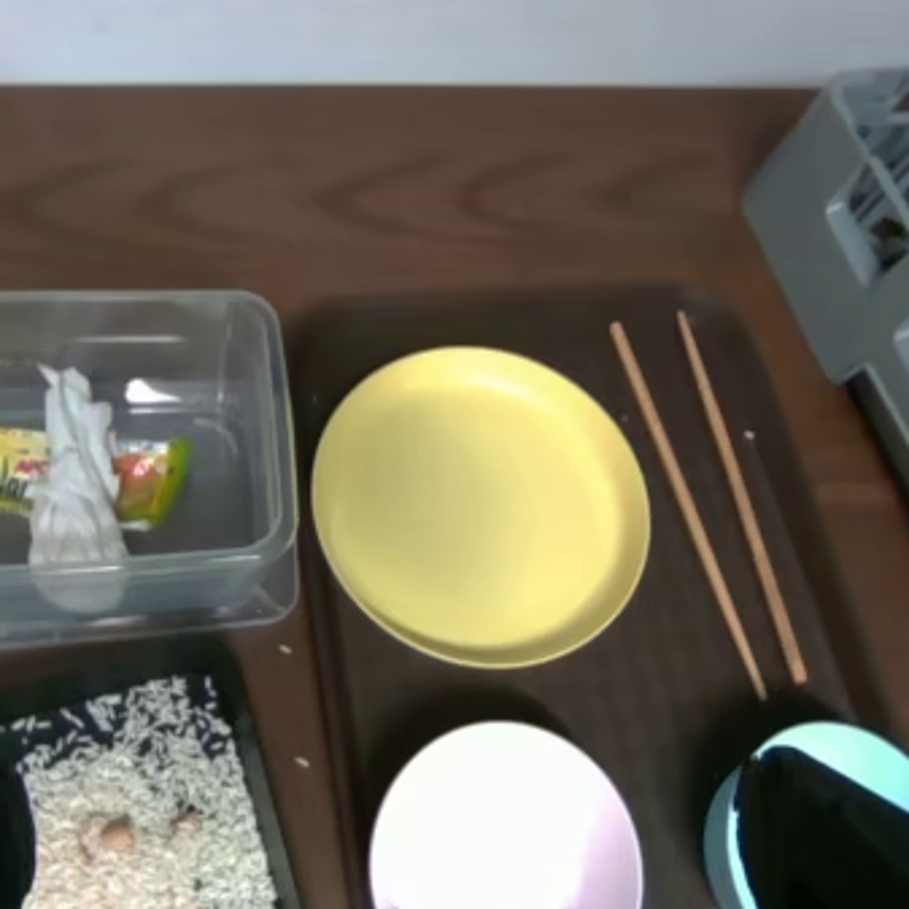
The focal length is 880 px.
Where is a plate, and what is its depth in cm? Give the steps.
Pixel: (476, 473)
Opposite edges: (314, 508), (648, 508)
Span in pixels = 648 - 314 = 334 px
Actual span ≈ 18.3 cm
Depth = focal length * actual span / span in pixels = 880 * 18.3 / 334 = 48.2 cm
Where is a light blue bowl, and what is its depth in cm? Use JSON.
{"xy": [872, 753], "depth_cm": 42.2}
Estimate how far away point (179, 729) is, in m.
0.417
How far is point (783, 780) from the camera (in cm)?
8.8
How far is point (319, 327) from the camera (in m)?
0.519
